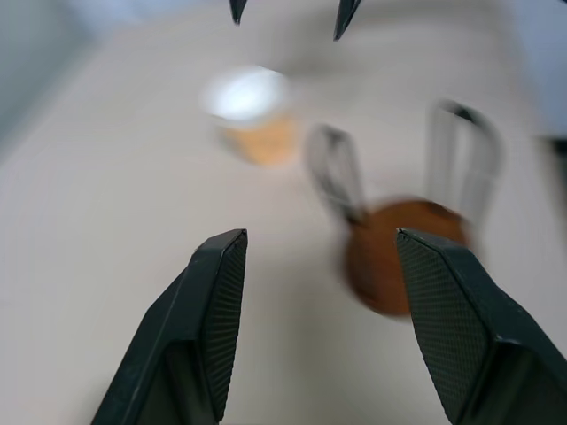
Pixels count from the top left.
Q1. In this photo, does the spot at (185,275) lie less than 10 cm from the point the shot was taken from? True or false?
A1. true

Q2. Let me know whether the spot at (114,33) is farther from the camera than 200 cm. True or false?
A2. false

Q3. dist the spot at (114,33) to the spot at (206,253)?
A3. ~97.4 cm

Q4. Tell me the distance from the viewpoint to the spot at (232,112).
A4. ~33.9 cm

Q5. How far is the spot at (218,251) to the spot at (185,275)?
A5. ~0.9 cm

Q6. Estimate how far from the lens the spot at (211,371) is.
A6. ~6.5 cm

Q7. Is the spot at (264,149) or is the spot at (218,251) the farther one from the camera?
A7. the spot at (264,149)

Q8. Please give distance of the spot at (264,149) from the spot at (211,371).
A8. ~31.0 cm

